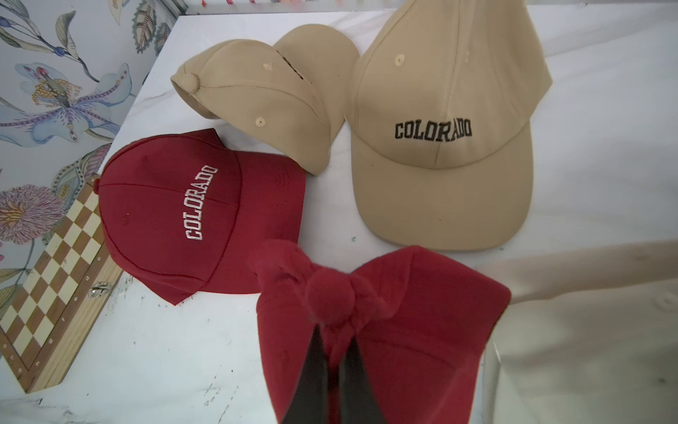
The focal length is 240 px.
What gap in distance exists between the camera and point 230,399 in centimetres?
24.2

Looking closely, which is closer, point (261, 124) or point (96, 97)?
point (261, 124)

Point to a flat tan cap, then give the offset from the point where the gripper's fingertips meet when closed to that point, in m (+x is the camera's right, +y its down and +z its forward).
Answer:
(440, 154), offset (0.098, -0.092, 0.119)

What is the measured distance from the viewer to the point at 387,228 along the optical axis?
237mm

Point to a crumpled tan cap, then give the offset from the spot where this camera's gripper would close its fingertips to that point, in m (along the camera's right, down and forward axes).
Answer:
[257,92], offset (-0.067, -0.144, 0.118)

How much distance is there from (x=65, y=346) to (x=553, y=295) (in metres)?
0.517

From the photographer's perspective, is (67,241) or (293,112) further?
(67,241)

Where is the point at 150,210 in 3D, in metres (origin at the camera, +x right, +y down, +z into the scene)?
(-0.169, 0.007, 0.221)

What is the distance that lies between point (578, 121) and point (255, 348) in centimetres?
38.3

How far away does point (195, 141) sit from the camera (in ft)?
0.883

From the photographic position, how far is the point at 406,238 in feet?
0.747

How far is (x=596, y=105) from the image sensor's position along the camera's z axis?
226mm

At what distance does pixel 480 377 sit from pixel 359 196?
0.178 metres

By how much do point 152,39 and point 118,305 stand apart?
1.549ft

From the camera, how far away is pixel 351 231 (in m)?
0.253

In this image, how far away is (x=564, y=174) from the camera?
8.55 inches

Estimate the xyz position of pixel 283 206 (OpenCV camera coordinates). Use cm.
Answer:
(-4.9, 0.3, 24.6)

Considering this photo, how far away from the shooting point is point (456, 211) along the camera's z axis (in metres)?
0.219

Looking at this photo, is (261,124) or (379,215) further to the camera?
(379,215)
